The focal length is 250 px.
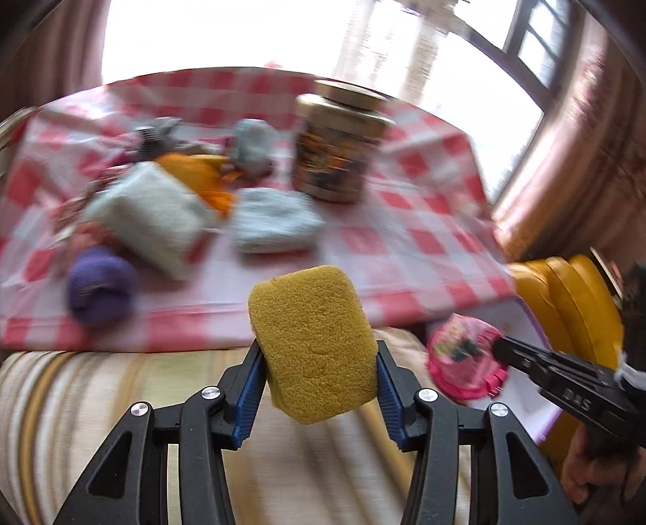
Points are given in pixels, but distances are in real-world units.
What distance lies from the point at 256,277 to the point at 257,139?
0.784ft

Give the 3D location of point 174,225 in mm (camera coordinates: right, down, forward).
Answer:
(-137, -37, 205)

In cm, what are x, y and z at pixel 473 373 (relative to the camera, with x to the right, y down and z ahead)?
(11.8, 8.3, 15.7)

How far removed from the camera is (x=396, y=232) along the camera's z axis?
1.185ft

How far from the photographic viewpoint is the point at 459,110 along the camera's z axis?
921mm

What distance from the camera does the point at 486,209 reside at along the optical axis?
42.3 centimetres

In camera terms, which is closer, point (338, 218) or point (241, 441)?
point (241, 441)

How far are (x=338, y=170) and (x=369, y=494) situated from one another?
0.35 metres

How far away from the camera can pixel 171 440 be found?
5.6 cm

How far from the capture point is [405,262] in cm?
31.7

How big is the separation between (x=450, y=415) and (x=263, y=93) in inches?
26.92

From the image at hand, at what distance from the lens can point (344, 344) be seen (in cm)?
10.3

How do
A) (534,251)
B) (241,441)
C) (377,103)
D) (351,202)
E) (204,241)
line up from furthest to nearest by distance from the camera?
(534,251), (351,202), (377,103), (204,241), (241,441)

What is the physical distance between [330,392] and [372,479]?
0.07 metres

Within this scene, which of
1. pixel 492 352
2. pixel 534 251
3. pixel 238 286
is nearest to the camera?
pixel 492 352

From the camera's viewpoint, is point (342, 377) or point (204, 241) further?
point (204, 241)

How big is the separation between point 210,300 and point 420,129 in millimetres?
570

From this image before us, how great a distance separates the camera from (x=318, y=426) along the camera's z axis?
0.12 m

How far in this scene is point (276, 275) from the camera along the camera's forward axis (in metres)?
0.25

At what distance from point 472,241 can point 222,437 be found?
479mm

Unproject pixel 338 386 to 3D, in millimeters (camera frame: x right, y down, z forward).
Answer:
(7, 51, 96)

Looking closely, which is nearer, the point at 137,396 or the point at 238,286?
the point at 137,396

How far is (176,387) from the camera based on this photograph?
4.95 inches
